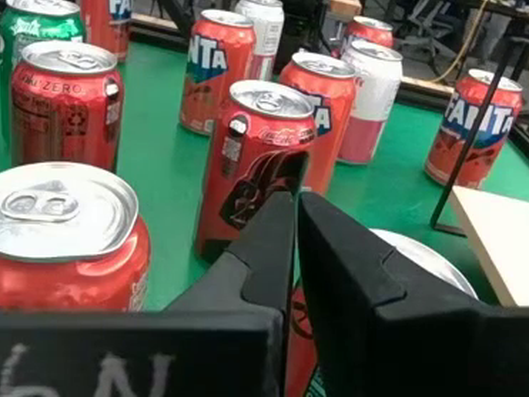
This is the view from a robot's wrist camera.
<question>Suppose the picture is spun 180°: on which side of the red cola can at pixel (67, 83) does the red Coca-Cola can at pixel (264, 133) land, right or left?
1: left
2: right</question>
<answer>1: left</answer>
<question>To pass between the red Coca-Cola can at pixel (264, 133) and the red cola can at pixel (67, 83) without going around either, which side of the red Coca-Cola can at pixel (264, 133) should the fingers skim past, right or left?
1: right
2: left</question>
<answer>2: left</answer>
